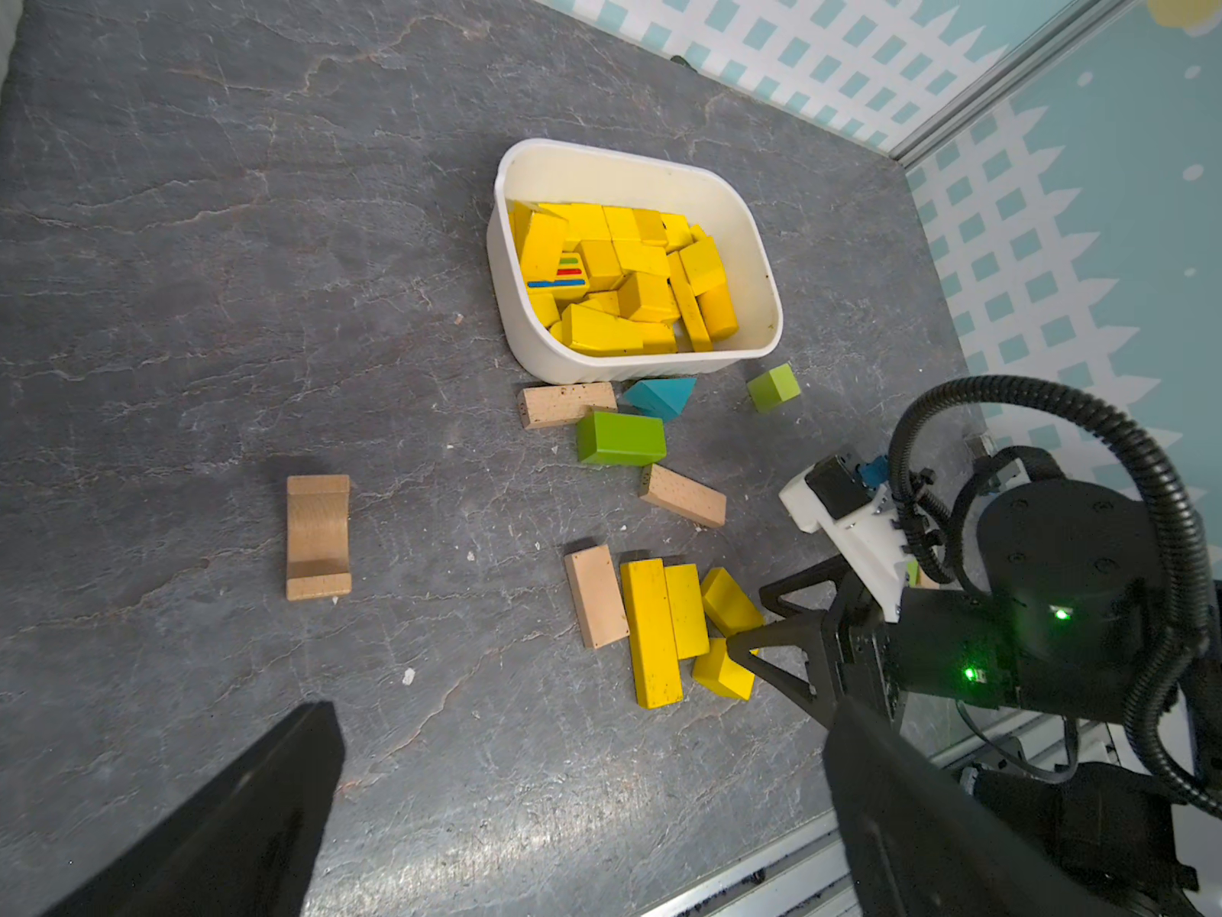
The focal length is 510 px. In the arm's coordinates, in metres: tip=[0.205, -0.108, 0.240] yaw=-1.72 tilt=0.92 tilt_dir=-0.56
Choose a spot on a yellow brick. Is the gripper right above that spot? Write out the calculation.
Yellow brick: pixel (722, 676)
Spot straight below the gripper: (390, 673)
Offset right in the picture ~ 0.214 m
Offset up in the picture ~ -0.006 m
Picture right, in the arm's axes = (cos(yaw), sin(yaw)) = (cos(-1.72), sin(-1.72)) = (-0.149, -0.989)
Picture up, in the arm's axes = (-sin(yaw), cos(yaw)) = (0.989, -0.149)
Move = offset right * picture right + offset up * picture up = 0.214 * (-0.149, -0.989) + (-0.006) * (0.989, -0.149) = (-0.038, -0.211) m
Goal = tip + move = (0.205, -0.108) + (-0.038, -0.211) = (0.167, -0.319) m
Length of the move = sqrt((-0.038)**2 + (-0.211)**2) = 0.214 m
Lined up (within 0.02 m)? 0.214 >= 0.02, so no
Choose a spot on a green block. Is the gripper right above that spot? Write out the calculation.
Green block: pixel (615, 437)
Spot straight below the gripper: (390, 673)
Offset right in the picture ~ 0.131 m
Offset up in the picture ~ 0.143 m
Picture right, in the arm's axes = (cos(yaw), sin(yaw)) = (cos(-1.72), sin(-1.72)) = (-0.149, -0.989)
Picture up, in the arm's axes = (-sin(yaw), cos(yaw)) = (0.989, -0.149)
Move = offset right * picture right + offset up * picture up = 0.131 * (-0.149, -0.989) + 0.143 * (0.989, -0.149) = (0.122, -0.151) m
Goal = tip + move = (0.205, -0.108) + (0.122, -0.151) = (0.327, -0.259) m
Length of the move = sqrt(0.122**2 + (-0.151)**2) = 0.194 m
Lined up (within 0.02 m)? 0.194 >= 0.02, so no
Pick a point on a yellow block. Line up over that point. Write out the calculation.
Yellow block: pixel (645, 594)
Spot straight below the gripper: (390, 673)
Offset right in the picture ~ 0.162 m
Offset up in the picture ~ 0.045 m
Picture right, in the arm's axes = (cos(yaw), sin(yaw)) = (cos(-1.72), sin(-1.72)) = (-0.149, -0.989)
Picture up, in the arm's axes = (-sin(yaw), cos(yaw)) = (0.989, -0.149)
Move = offset right * picture right + offset up * picture up = 0.162 * (-0.149, -0.989) + 0.045 * (0.989, -0.149) = (0.020, -0.167) m
Goal = tip + move = (0.205, -0.108) + (0.020, -0.167) = (0.225, -0.275) m
Length of the move = sqrt(0.020**2 + (-0.167)**2) = 0.168 m
Lined up before moving (within 0.02 m)? 0.168 >= 0.02, so no
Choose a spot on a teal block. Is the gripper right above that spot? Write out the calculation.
Teal block: pixel (661, 396)
Spot straight below the gripper: (390, 673)
Offset right in the picture ~ 0.174 m
Offset up in the picture ~ 0.183 m
Picture right, in the arm's axes = (cos(yaw), sin(yaw)) = (cos(-1.72), sin(-1.72)) = (-0.149, -0.989)
Picture up, in the arm's axes = (-sin(yaw), cos(yaw)) = (0.989, -0.149)
Move = offset right * picture right + offset up * picture up = 0.174 * (-0.149, -0.989) + 0.183 * (0.989, -0.149) = (0.155, -0.199) m
Goal = tip + move = (0.205, -0.108) + (0.155, -0.199) = (0.360, -0.307) m
Length of the move = sqrt(0.155**2 + (-0.199)**2) = 0.252 m
Lined up (within 0.02 m)? 0.252 >= 0.02, so no
